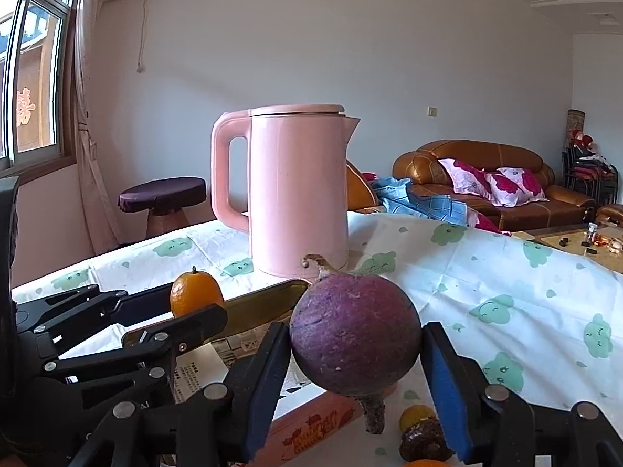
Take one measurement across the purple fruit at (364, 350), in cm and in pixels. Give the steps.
True size: about 4.4 cm
Opposite edges: (289, 325), (411, 366)
Size in the image = sqrt((411 - 289)^2 + (366 - 325)^2) = 129 px
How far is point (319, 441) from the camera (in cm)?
19.9
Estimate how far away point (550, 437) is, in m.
0.057
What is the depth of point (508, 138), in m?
3.211
